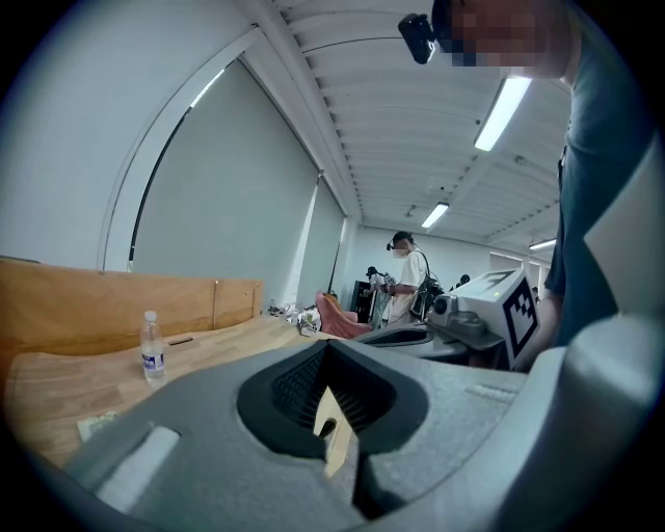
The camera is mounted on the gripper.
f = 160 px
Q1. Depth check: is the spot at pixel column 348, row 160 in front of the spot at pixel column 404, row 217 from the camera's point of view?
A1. yes

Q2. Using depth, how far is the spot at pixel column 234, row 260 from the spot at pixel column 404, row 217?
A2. approximately 4.23 meters

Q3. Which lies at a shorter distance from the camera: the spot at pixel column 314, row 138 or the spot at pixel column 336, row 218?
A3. the spot at pixel column 314, row 138

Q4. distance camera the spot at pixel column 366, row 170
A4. approximately 2.49 meters

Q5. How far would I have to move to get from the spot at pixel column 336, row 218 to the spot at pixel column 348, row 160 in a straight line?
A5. approximately 1.30 meters

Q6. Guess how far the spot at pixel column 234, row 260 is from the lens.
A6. approximately 1.09 meters

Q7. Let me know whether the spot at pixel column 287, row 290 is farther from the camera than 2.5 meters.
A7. no

